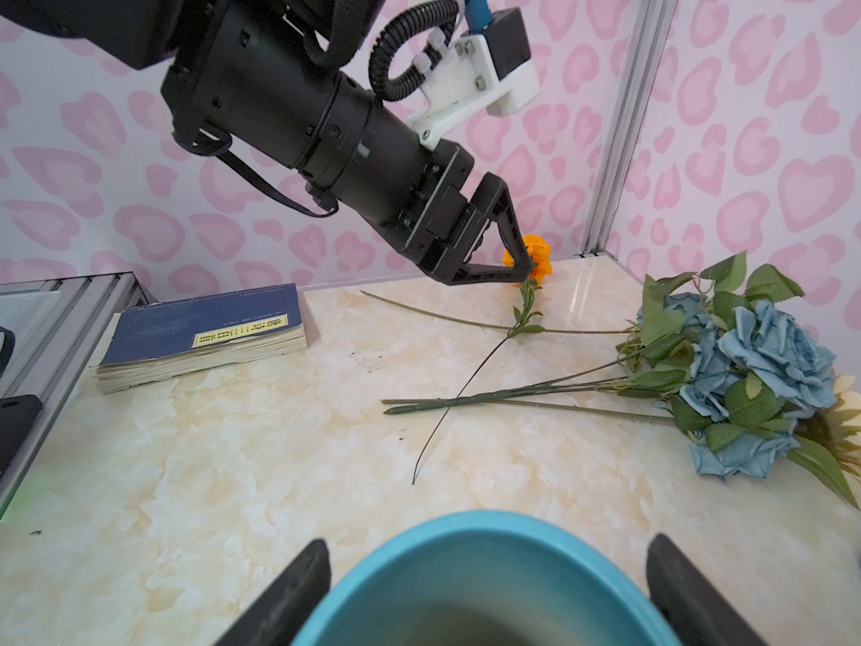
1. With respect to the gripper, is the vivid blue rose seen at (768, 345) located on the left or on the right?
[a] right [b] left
a
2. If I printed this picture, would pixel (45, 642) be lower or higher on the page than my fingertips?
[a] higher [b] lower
b
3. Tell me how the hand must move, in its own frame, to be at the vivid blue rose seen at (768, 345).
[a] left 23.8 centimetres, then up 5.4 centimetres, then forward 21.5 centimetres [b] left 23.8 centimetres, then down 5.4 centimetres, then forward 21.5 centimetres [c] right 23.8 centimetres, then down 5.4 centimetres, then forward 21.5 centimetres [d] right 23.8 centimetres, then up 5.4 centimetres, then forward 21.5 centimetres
c
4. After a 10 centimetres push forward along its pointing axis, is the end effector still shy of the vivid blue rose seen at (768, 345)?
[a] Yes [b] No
a
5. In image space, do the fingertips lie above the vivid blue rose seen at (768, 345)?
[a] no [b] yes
a
